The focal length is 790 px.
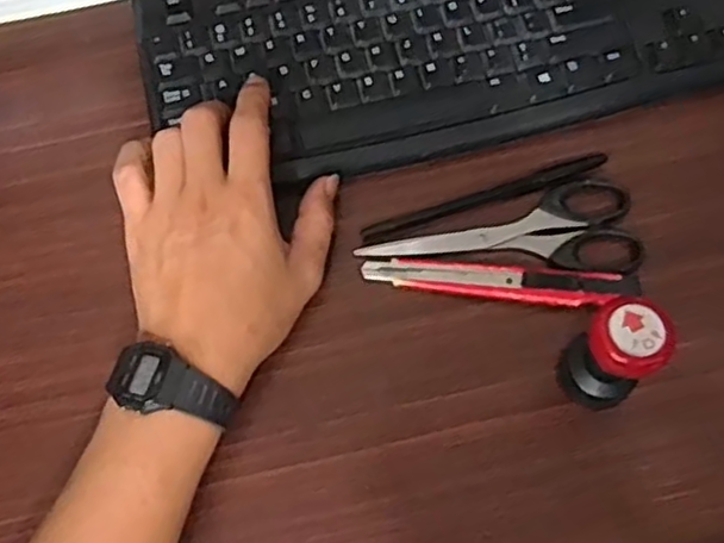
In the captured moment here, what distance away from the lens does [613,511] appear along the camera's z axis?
0.406 metres

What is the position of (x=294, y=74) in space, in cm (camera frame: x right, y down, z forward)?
(-4.1, -11.9, 46.8)

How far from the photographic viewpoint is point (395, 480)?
405 millimetres

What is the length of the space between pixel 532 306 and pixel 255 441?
0.536ft

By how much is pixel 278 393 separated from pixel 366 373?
48mm

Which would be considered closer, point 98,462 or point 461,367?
point 98,462

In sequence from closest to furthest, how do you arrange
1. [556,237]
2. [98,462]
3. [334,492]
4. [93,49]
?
[98,462], [334,492], [556,237], [93,49]

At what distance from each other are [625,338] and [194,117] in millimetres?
234

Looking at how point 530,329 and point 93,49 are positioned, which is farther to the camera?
point 93,49

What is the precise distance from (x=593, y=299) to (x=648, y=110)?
0.421 ft

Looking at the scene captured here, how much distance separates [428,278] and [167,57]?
0.207 meters

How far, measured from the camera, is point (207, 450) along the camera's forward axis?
1.228 feet

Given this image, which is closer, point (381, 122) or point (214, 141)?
point (214, 141)

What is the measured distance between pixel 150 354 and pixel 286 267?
82 mm

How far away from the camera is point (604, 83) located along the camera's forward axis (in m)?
0.473

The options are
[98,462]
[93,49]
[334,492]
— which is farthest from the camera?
[93,49]

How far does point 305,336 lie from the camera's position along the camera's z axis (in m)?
0.433

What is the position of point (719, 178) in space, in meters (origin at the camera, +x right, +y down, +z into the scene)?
(0.206, -0.055, 0.469)

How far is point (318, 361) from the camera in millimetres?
427

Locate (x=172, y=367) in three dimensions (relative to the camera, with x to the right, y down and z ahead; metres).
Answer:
(-0.090, 0.045, 0.371)

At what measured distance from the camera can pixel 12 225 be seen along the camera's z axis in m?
0.456

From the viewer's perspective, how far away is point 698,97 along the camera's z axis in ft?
1.570

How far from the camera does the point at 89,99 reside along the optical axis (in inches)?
19.60
